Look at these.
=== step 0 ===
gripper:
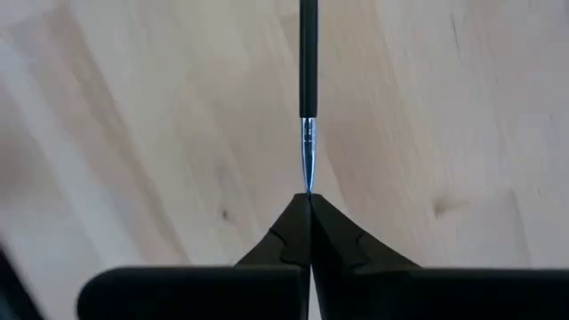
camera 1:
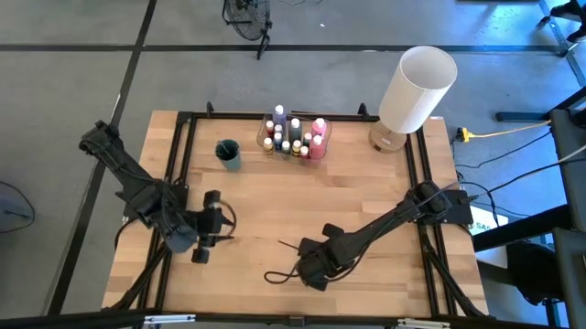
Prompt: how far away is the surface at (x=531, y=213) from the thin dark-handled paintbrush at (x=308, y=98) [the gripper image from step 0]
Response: approx. 164 millimeters

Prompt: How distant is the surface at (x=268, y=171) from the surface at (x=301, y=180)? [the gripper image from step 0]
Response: approx. 19 millimeters

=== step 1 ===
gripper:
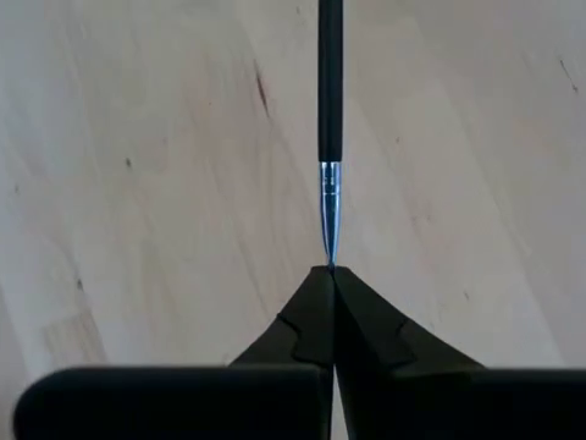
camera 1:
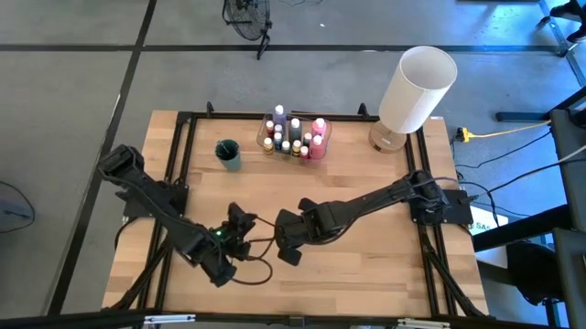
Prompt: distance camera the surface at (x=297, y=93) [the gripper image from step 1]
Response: approx. 228 millimeters

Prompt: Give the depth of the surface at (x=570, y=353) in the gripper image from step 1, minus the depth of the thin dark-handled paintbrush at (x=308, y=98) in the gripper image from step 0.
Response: 109 millimeters

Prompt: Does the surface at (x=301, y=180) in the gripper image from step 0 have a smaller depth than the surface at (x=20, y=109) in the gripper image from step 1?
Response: yes

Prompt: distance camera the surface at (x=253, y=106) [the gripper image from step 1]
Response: approx. 230 millimeters

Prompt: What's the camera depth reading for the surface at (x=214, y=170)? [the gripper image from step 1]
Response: approx. 229 millimeters

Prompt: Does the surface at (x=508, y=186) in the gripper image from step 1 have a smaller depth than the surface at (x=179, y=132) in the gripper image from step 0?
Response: no

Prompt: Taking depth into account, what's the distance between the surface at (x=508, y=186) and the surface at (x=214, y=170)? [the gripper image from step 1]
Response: approx. 166 millimeters

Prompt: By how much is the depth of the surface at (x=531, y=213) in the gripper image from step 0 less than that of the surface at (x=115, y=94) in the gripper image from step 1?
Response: 67 millimeters

